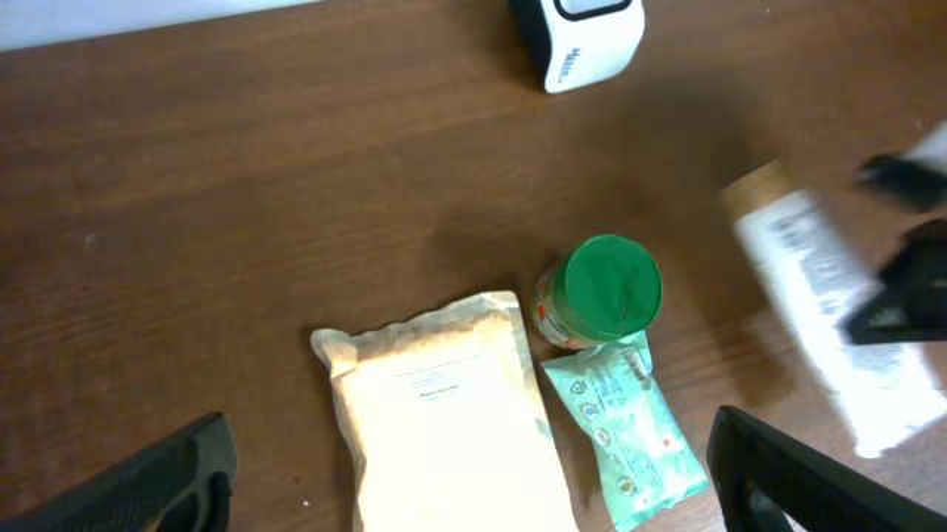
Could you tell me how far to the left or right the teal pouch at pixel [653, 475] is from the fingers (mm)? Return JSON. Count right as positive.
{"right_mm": 121}
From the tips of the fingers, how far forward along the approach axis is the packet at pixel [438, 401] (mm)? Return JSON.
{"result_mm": 181}
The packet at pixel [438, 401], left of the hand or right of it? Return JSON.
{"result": "left"}
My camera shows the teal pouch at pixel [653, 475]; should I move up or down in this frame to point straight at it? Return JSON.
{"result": "down"}
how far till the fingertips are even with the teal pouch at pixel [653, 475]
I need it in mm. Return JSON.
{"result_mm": 156}
